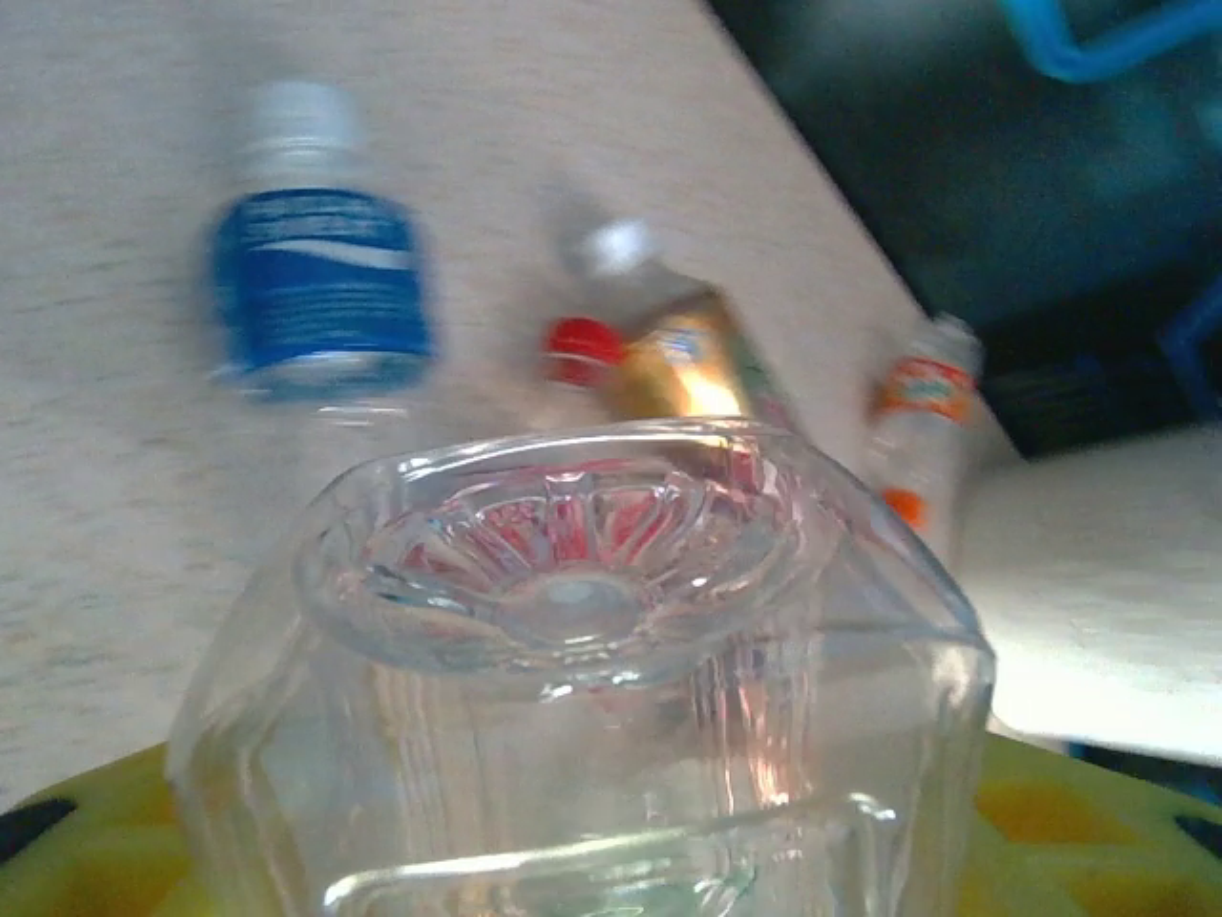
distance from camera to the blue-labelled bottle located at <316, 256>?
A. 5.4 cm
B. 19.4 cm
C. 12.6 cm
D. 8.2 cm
B
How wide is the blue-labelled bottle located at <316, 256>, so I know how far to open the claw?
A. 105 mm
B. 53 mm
B
